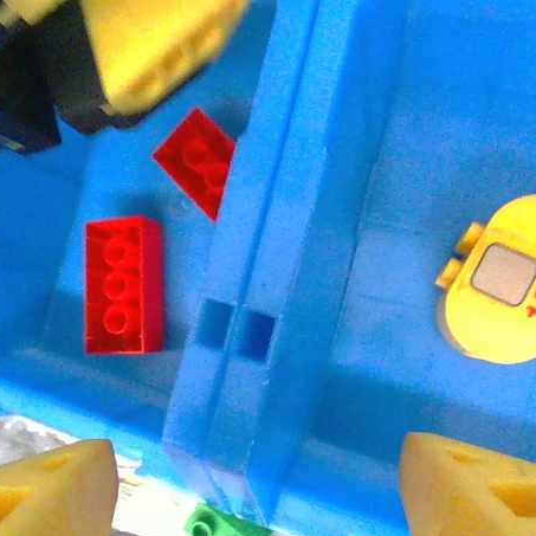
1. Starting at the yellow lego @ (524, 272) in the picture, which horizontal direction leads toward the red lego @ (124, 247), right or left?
left
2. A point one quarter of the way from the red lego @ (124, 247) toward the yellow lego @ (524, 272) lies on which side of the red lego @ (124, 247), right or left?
right
